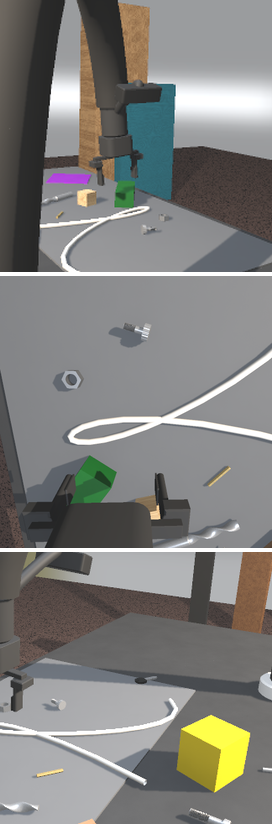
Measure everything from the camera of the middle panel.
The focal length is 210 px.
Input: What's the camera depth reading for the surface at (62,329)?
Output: 19.5 cm
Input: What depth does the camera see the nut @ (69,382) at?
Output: 20.4 cm
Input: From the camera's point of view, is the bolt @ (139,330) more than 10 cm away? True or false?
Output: true
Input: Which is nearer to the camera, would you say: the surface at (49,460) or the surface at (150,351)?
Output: the surface at (150,351)
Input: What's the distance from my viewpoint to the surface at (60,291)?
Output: 18.6 cm
